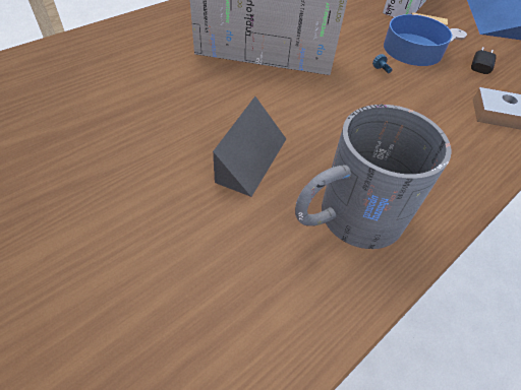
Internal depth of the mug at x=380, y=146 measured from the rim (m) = 0.092
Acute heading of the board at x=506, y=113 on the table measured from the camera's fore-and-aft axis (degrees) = 81
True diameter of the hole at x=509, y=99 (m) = 0.018
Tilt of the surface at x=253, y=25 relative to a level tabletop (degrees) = 90
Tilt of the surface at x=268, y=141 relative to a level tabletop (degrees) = 47
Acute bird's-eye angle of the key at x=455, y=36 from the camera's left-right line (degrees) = 48
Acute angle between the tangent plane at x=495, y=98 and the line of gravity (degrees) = 90
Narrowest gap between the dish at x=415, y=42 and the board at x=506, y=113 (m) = 0.081
